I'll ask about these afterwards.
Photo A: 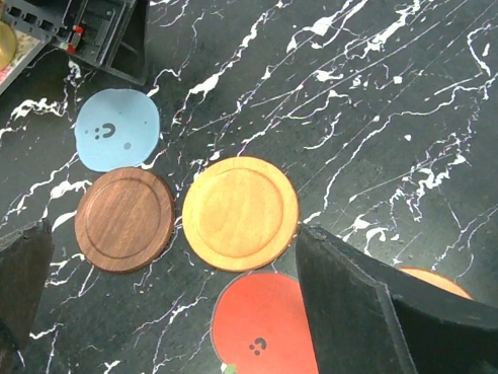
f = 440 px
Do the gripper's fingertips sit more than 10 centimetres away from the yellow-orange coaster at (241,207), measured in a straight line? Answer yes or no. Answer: yes
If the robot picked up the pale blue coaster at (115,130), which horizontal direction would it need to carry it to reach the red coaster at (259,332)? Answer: right
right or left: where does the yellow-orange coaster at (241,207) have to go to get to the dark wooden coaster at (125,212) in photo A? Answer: left
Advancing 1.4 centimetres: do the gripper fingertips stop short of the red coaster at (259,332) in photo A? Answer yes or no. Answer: yes
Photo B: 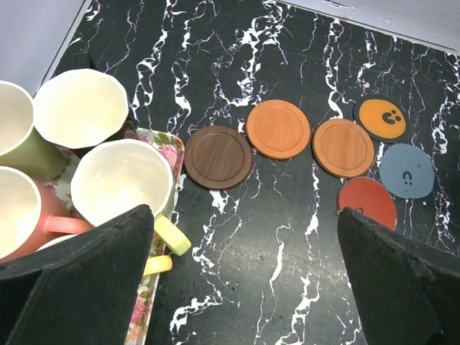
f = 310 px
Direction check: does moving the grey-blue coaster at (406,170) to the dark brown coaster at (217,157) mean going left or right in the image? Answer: left
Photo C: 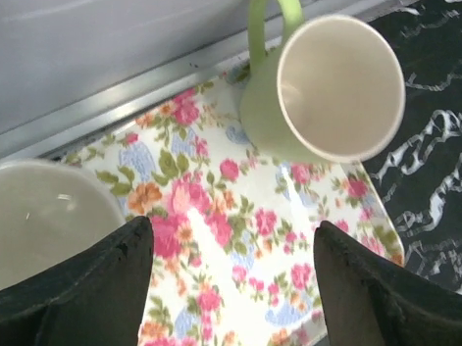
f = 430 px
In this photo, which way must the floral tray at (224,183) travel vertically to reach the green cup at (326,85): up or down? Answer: up
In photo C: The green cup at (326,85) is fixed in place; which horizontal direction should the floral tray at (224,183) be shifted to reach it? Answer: right
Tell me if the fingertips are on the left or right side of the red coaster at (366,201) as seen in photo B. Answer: left
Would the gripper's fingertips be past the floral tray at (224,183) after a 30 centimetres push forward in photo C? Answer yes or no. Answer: yes
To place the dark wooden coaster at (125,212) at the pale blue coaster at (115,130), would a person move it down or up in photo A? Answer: up
